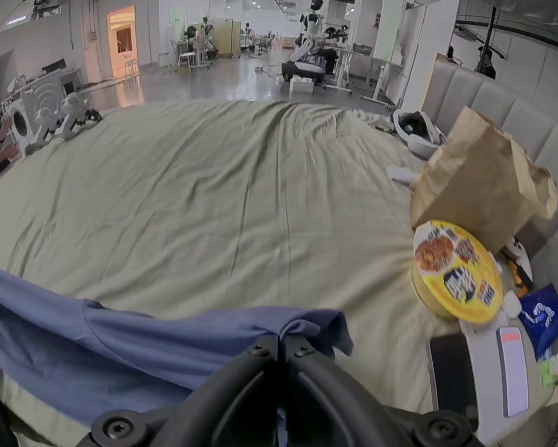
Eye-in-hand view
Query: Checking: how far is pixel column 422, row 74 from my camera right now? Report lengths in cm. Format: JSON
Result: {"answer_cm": 208.9}
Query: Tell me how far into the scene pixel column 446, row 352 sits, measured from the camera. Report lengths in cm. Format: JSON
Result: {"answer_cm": 22.7}
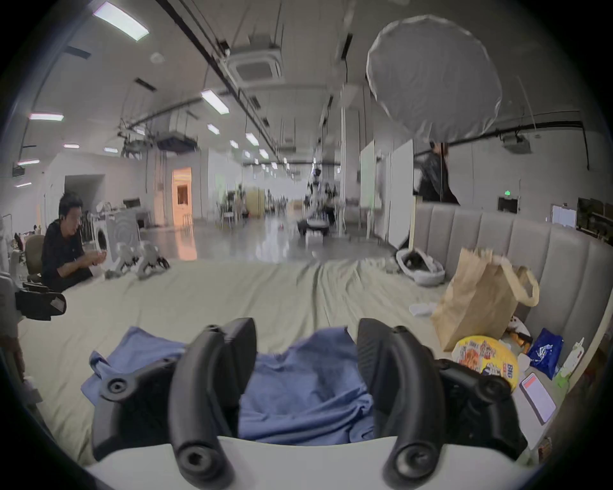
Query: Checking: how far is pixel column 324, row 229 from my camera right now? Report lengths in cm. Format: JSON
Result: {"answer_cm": 390.1}
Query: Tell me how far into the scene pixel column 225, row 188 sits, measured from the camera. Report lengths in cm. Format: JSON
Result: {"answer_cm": 669.9}
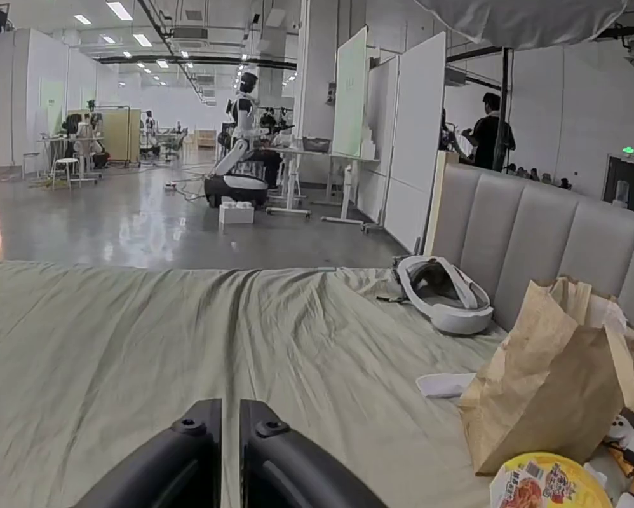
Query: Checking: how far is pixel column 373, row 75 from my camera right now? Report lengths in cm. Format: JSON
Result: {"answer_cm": 385.7}
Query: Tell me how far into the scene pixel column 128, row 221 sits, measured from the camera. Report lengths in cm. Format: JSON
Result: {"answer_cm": 323.1}
